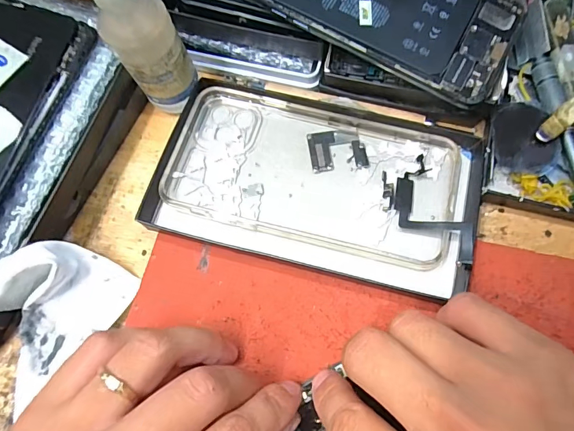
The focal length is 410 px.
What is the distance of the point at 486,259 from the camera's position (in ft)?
0.70

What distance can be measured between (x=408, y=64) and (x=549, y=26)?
0.334 feet

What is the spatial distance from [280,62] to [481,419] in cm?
21.6

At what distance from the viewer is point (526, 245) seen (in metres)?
0.22

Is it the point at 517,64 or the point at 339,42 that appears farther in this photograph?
the point at 517,64

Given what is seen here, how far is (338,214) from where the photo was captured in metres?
0.23

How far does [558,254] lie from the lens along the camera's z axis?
0.707 feet

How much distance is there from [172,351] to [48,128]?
0.465ft

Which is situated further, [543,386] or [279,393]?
[279,393]

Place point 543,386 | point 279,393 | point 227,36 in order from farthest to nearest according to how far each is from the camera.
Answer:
point 227,36 → point 279,393 → point 543,386

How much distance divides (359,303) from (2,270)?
0.17m

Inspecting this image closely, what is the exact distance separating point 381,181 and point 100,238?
0.17 m

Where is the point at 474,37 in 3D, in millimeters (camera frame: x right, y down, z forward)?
(102, -97, 212)

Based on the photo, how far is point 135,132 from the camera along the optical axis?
10.39 inches

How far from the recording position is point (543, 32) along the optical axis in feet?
0.76

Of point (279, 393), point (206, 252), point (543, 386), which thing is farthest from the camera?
point (206, 252)

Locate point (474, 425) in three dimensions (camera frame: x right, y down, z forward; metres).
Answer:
(0.057, 0.064, 0.119)

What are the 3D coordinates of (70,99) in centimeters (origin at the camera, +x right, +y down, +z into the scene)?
(-11.8, -6.4, 23.4)

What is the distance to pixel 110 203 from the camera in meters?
0.25

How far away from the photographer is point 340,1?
0.721 feet

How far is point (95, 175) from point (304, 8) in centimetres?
15.5

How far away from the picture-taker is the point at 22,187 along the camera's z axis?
0.22m

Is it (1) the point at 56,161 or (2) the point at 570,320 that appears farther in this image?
(1) the point at 56,161
